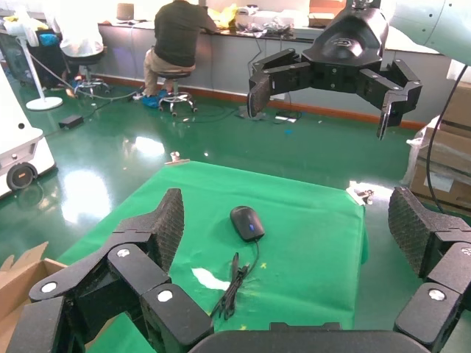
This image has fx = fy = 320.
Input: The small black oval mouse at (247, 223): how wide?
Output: 5.8 cm
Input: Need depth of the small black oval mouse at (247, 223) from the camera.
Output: 71.0 cm
